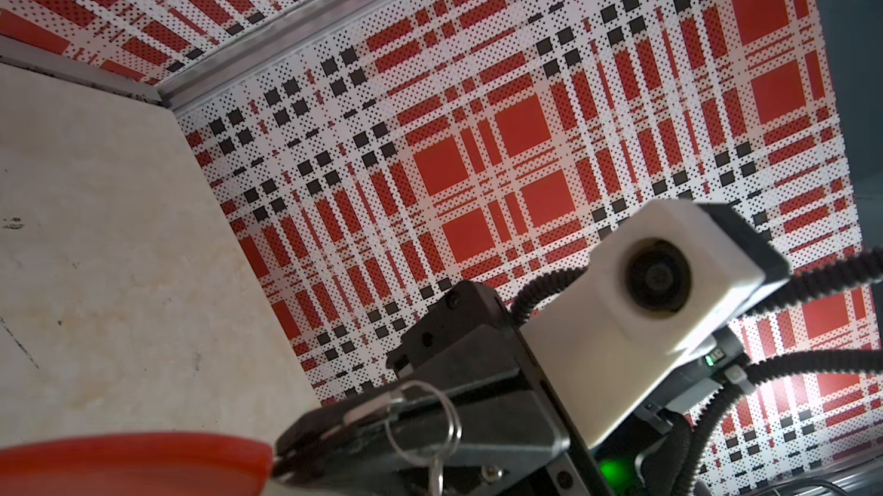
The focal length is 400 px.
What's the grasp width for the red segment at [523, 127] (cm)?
Best guess: 7.1 centimetres.
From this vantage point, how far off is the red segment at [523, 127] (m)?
Approximately 0.635 metres.
